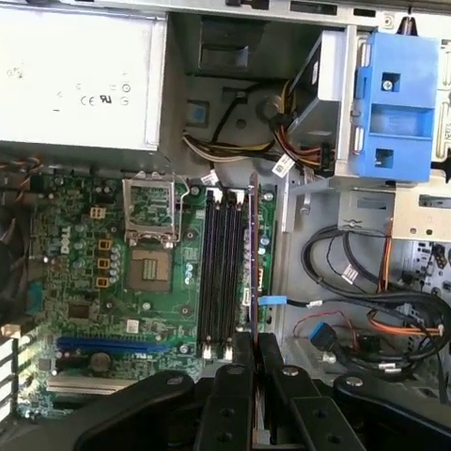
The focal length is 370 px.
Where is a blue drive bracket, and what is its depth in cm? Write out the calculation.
Location: (396, 85)
Endpoints: (389, 179), (399, 34)
Span in pixels = √((399 - 389)² + (179 - 34)²) = 145 px
Real span ≈ 8.1 cm
Depth = focal length · real span / span in pixels = 370 · 8.1 / 145 = 20.7 cm
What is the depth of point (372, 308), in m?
0.374
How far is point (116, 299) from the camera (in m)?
0.365
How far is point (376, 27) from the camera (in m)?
0.211
